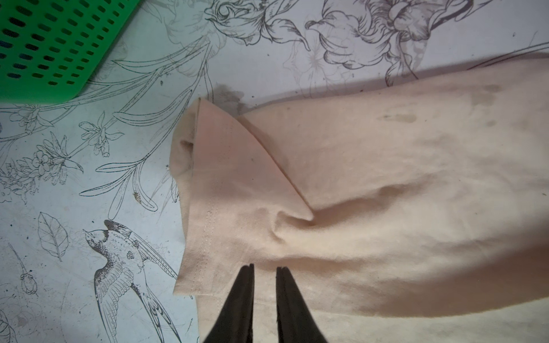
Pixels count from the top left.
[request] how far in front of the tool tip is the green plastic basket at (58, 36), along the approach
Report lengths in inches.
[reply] ~3.6 inches
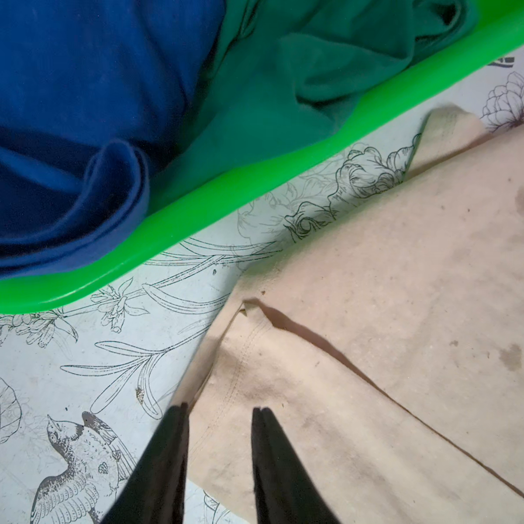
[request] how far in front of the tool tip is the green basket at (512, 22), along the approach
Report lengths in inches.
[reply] ~4.6 inches
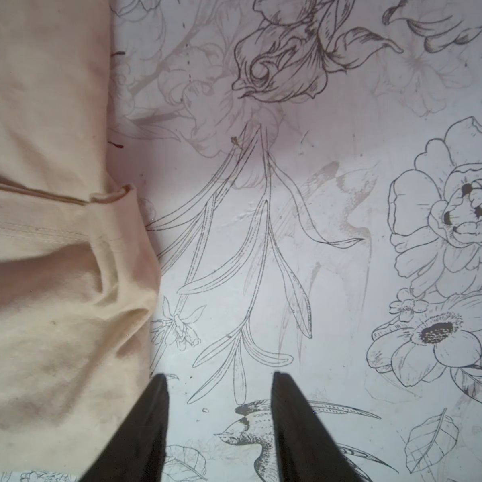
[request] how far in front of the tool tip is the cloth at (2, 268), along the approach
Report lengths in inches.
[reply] ~2.4 inches
